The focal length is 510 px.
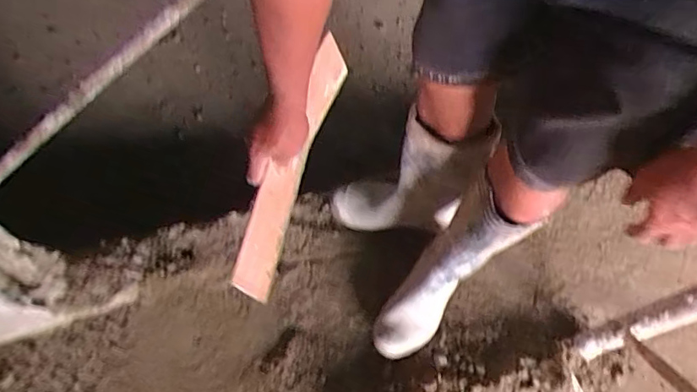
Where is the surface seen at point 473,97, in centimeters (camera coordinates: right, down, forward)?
(18.2, -14.3, 74.1)

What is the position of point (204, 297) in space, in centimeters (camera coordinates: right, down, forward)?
(-27.2, 19.2, 95.7)

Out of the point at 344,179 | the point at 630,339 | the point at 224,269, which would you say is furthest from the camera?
the point at 344,179

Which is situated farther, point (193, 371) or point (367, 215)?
point (367, 215)

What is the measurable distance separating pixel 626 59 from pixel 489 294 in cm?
61.4

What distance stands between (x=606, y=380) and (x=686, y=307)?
1.101 ft

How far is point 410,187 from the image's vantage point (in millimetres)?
960

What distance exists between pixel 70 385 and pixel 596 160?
2.914 feet

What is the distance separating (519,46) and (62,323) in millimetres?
843

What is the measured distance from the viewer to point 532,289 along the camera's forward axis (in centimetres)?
101.6

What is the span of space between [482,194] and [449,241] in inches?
4.38

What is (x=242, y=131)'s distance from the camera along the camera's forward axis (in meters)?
1.377

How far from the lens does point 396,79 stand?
56.10 inches

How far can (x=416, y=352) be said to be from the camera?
93.0cm

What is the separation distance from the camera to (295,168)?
772mm

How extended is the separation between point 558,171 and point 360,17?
1.007 meters

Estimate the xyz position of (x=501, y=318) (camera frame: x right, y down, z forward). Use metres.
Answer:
(0.296, 0.236, 0.985)

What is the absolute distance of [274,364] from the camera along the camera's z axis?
3.008 ft

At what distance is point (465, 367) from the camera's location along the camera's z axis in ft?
2.994

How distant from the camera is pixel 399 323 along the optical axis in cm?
91.6

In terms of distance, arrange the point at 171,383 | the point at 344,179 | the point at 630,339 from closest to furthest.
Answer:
the point at 630,339 → the point at 171,383 → the point at 344,179

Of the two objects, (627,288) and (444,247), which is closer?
(444,247)
